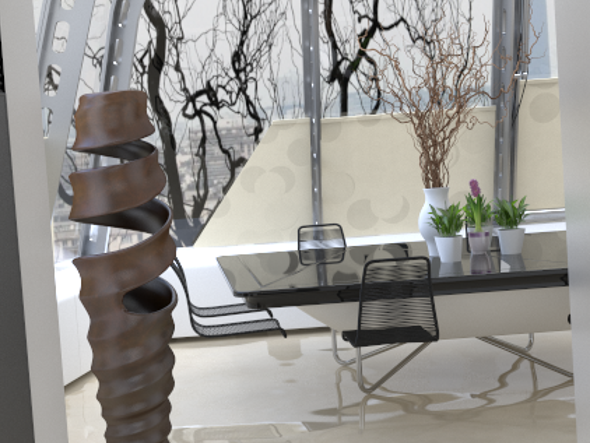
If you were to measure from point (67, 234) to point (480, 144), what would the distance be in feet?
11.4

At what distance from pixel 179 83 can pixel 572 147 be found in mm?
6016

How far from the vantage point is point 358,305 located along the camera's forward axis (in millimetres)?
7061

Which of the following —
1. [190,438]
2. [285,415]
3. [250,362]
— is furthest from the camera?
[250,362]

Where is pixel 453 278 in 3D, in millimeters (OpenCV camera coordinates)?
(845, 309, 6785)

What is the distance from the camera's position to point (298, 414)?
708 cm

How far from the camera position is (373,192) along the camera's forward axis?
34.4ft

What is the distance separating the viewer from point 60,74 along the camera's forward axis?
8.31 metres

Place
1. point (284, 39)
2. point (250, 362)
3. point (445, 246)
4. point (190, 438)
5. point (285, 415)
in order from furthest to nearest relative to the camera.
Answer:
point (284, 39), point (250, 362), point (445, 246), point (285, 415), point (190, 438)

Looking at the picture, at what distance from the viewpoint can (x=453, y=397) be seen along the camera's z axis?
24.0 ft

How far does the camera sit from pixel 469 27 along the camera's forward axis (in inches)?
401

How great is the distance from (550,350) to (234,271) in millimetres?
2373

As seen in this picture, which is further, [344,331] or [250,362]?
[250,362]

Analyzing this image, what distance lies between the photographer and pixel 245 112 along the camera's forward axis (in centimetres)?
1019

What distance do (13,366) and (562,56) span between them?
7.61 ft

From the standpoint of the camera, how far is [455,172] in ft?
34.5

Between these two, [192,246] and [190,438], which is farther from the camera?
[192,246]

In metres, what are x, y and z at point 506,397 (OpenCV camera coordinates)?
(1.20, 1.01, 7.24)

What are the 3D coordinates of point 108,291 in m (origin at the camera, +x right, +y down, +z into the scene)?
(-0.84, 0.31, 5.51)

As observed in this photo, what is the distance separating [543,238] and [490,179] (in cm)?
183

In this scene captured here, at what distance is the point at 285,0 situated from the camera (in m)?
9.94

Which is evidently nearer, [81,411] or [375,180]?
[81,411]

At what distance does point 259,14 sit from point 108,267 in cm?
484
